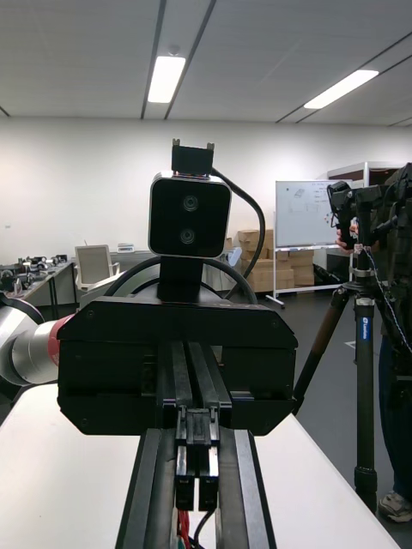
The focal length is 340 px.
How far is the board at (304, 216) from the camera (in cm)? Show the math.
Actual size: about 92.6 cm
Edges: (304, 181), (305, 244)
Size in pixels = sqrt((305 - 304)^2 + (244 - 181)^2) = 63 px
Depth = focal length * actual size / size in pixels = 340 * 92.6 / 63 = 499.7 cm
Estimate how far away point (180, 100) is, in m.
4.551
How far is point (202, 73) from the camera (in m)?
3.828
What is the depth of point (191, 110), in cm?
490.6
